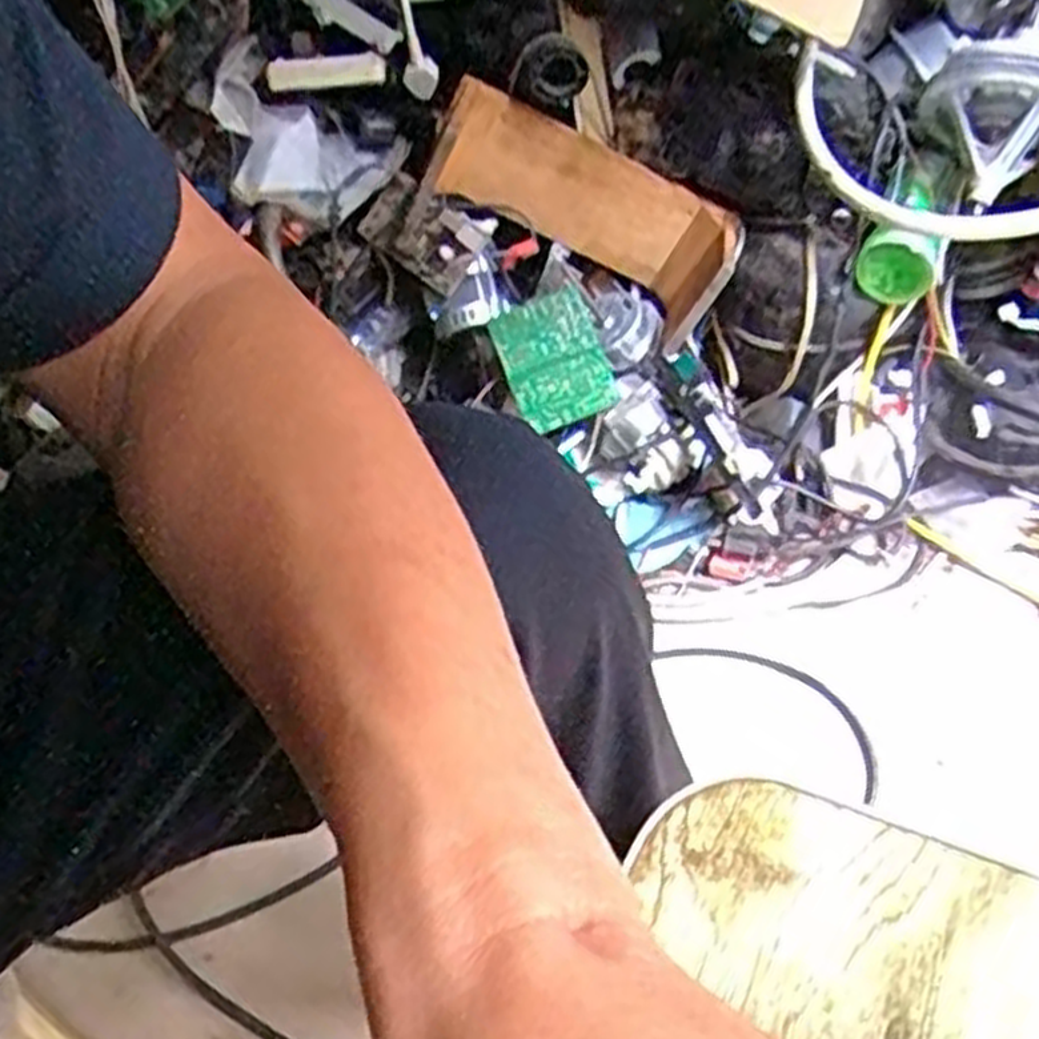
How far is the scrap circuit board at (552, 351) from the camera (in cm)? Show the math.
Edges: (530, 299), (580, 421)
Real size ~ 12.6 cm
Size in pixels = sqrt((580 - 530)**2 + (421 - 299)**2) = 132 px
Focal length ~ 1060 px
Depth = focal length * real size / size in pixels = 1060 * 12.6 / 132 = 101.2 cm
